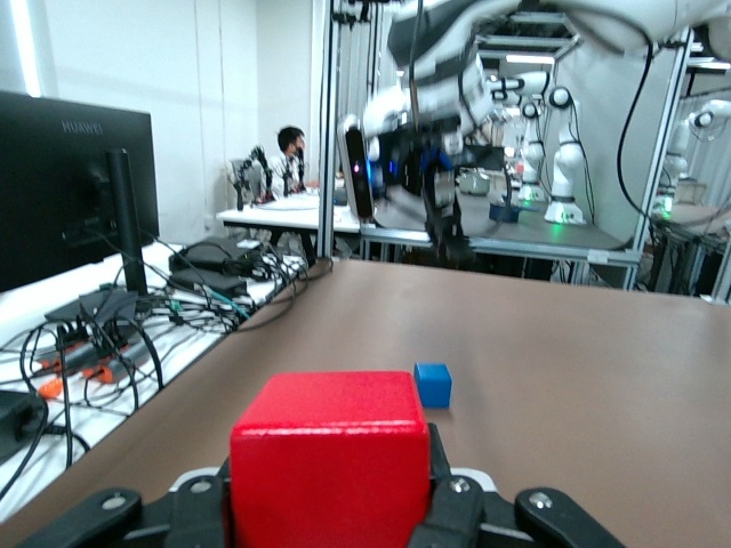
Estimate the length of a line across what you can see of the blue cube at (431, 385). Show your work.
Actual span ≈ 6.5 cm
Opposite edges: (431, 406), (433, 363)
Span in the image = √((433 − 431)² + (406 − 363)²) = 43 px
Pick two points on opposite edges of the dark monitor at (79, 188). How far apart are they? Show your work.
Actual span ≈ 31.7 cm
Opposite edges: (79, 104), (79, 265)
Span in the image = 265 − 104 = 161 px
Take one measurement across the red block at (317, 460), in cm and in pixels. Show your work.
Actual span ≈ 4.9 cm
Opposite edges: (230, 460), (428, 460)
Span in the image = 428 − 230 = 198 px
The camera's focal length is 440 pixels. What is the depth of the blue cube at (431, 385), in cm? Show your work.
Distance from the camera = focal length × actual span ÷ span in the image = 440 × 6.5 ÷ 43 = 66.5 cm
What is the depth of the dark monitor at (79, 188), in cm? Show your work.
Distance from the camera = focal length × actual span ÷ span in the image = 440 × 31.7 ÷ 161 = 86.6 cm
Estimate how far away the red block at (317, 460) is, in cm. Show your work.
Distance from the camera = focal length × actual span ÷ span in the image = 440 × 4.9 ÷ 198 = 10.9 cm
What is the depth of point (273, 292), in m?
1.121
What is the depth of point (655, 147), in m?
1.877
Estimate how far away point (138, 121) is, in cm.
105.8
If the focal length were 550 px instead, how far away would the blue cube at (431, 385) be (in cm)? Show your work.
Distance from the camera = focal length × actual span ÷ span in the image = 550 × 6.5 ÷ 43 = 83.1 cm
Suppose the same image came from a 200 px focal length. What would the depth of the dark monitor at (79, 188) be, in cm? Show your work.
Distance from the camera = focal length × actual span ÷ span in the image = 200 × 31.7 ÷ 161 = 39.4 cm
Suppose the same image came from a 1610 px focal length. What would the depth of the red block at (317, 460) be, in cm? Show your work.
Distance from the camera = focal length × actual span ÷ span in the image = 1610 × 4.9 ÷ 198 = 39.8 cm
